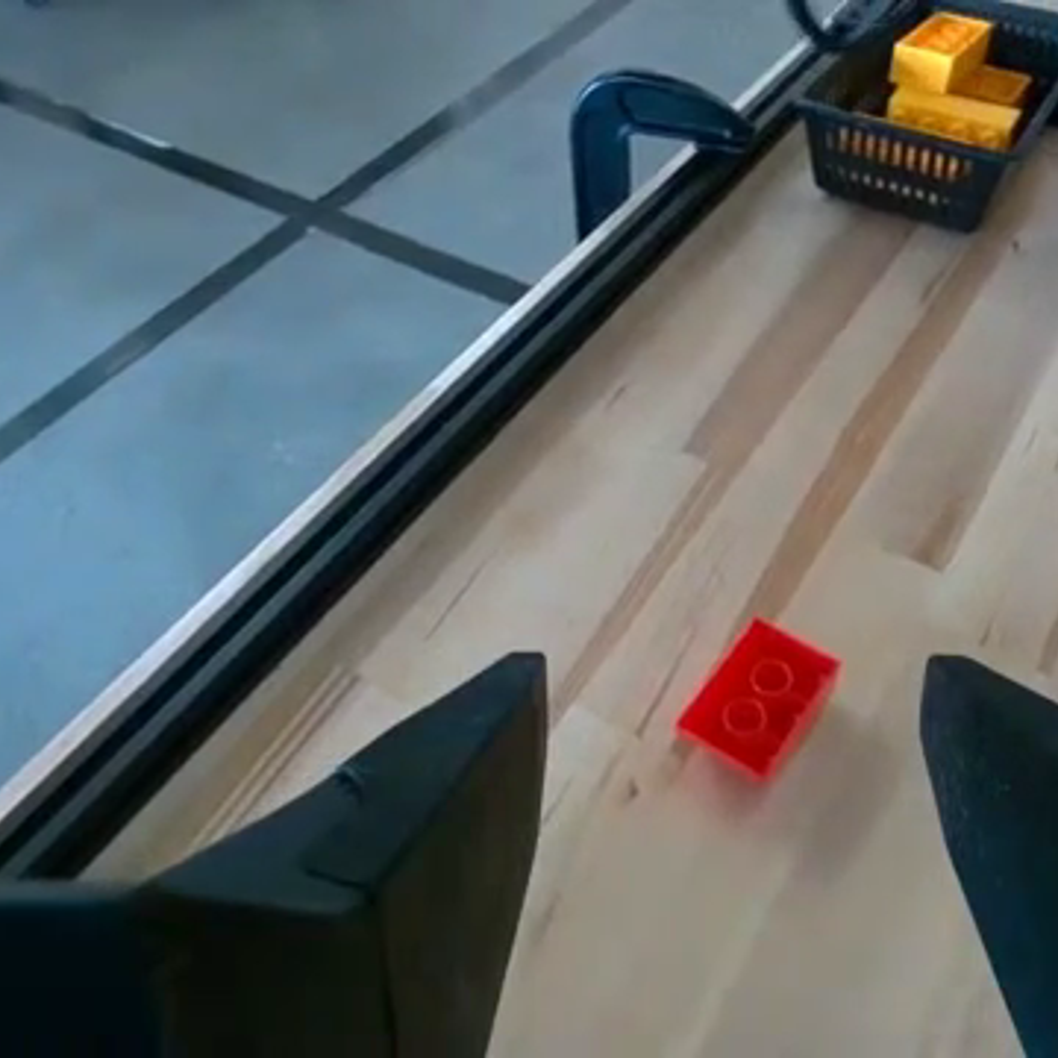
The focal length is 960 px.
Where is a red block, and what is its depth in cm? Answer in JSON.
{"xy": [747, 718], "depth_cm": 29.1}
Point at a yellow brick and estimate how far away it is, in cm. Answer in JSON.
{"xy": [994, 86], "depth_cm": 51.6}
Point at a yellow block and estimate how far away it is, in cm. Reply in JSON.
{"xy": [941, 48], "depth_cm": 49.6}
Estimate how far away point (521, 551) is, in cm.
35.7
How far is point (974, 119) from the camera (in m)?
0.482
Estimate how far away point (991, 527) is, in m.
0.360
